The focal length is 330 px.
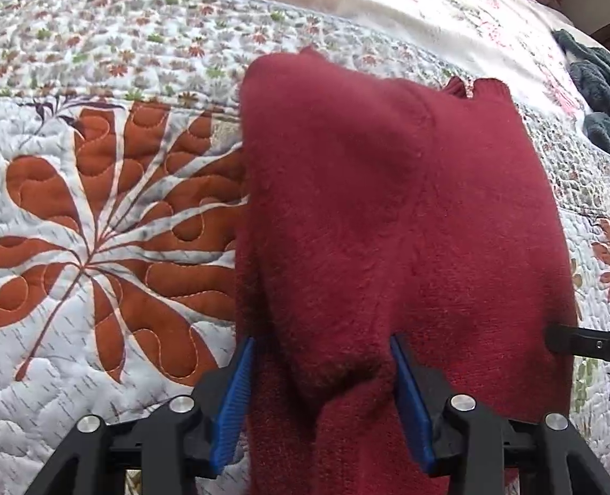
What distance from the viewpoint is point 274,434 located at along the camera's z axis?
0.116 m

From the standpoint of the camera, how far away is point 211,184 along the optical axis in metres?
0.164

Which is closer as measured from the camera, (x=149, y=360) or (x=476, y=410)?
(x=476, y=410)

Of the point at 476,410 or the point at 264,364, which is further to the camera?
the point at 264,364

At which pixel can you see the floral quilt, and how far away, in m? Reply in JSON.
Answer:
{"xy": [69, 224], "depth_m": 0.122}

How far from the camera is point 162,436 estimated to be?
0.061 m

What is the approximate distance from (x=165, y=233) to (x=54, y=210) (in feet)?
0.190

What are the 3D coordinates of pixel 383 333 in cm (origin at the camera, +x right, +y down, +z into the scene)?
(2.8, 3.1, 11.3)

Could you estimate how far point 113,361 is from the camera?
11.3cm

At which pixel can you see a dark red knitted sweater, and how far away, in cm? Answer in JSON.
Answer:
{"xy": [391, 235], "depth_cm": 13.1}

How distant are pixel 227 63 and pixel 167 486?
23.2 centimetres

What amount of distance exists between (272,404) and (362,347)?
0.148 ft

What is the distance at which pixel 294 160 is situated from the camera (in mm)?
131

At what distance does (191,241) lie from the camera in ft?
0.491

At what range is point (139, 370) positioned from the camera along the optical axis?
0.117 m

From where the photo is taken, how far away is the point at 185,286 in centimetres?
14.0

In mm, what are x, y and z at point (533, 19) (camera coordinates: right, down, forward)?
(643, -666, 595)

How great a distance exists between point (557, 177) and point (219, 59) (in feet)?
1.373

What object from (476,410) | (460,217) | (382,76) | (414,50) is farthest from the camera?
(414,50)
